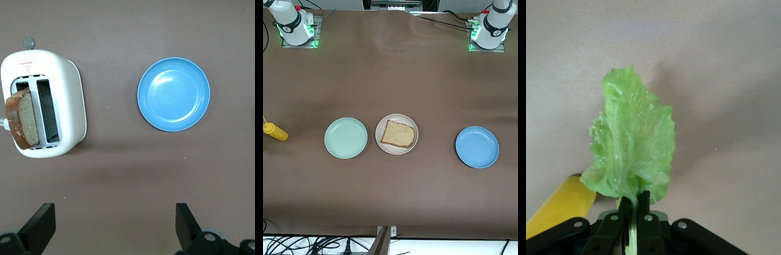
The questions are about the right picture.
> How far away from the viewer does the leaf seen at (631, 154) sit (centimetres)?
13.6
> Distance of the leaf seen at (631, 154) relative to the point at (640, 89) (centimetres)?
4.7
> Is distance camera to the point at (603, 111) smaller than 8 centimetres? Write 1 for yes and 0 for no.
0
